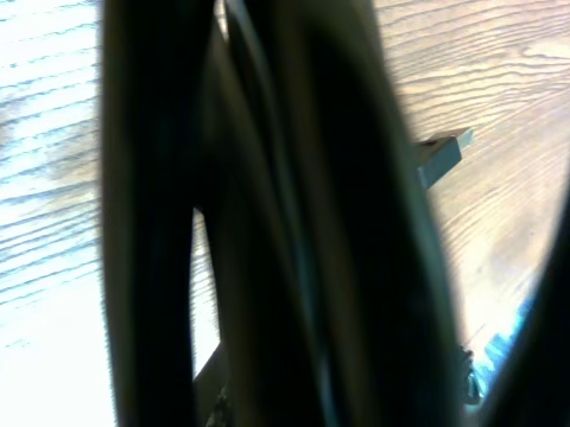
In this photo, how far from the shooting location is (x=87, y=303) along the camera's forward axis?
202 millimetres

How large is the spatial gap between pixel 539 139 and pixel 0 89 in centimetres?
65.8

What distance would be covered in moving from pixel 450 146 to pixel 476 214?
12.8 cm

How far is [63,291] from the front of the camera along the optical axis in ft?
0.632

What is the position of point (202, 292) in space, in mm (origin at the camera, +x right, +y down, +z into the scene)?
(-56, 53, 259)

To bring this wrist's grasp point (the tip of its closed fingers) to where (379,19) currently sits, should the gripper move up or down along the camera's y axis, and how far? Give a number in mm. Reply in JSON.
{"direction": "up", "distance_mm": 188}

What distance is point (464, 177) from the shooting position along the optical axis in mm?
452

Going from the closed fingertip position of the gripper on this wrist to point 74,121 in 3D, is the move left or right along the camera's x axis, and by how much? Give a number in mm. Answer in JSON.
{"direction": "left", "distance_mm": 97}

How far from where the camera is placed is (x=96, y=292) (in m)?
0.204

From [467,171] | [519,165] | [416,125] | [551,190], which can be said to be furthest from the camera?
[551,190]

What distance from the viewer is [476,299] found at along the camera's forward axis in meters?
0.547

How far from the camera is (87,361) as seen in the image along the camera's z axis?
0.207 m

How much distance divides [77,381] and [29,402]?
2.4cm

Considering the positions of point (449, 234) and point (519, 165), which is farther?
point (519, 165)

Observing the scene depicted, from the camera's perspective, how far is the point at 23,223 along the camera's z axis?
175 millimetres

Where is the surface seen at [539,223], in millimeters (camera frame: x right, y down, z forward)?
(425, 17, 655)

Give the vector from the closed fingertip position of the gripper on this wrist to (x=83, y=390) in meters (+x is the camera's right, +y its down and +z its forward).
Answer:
(-0.108, 0.065, 0.115)

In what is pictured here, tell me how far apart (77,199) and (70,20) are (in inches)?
3.29

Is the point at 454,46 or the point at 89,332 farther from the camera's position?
the point at 454,46

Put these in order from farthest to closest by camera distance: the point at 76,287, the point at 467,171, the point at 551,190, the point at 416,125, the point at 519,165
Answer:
the point at 551,190
the point at 519,165
the point at 467,171
the point at 416,125
the point at 76,287

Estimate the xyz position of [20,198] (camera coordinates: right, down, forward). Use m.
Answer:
(-0.122, -0.007, 0.173)

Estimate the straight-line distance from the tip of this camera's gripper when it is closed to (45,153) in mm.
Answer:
148

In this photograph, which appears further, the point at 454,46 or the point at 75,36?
the point at 454,46

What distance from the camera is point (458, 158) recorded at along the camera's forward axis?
0.430m

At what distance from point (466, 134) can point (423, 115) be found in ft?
0.301

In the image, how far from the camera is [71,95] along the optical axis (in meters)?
0.178

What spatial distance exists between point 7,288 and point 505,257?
61.8 cm
